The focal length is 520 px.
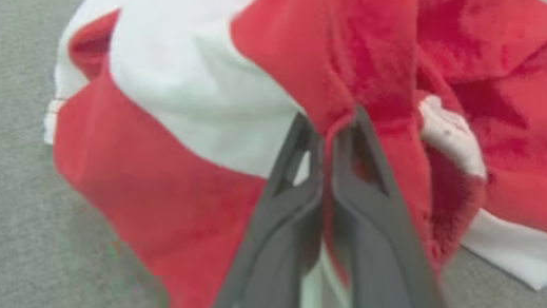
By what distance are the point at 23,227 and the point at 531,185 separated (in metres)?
0.166

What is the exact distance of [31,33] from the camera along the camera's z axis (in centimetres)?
25.3

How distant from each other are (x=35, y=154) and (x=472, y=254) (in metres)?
0.159

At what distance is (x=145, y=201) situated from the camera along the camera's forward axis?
0.132 metres

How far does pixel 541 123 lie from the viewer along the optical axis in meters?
0.168

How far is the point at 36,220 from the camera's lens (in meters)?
0.173

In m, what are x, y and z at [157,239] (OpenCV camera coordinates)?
(-0.030, 0.022, 0.137)

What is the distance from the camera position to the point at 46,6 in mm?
275

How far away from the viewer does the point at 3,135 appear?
0.199m

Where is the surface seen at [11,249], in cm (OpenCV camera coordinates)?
(-8.0, 2.9, 16.7)

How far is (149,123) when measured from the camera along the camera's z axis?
12.2 centimetres

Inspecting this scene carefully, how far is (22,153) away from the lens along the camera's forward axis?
0.193 m

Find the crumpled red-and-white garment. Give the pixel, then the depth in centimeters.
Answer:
[522, 102], 17.0 centimeters
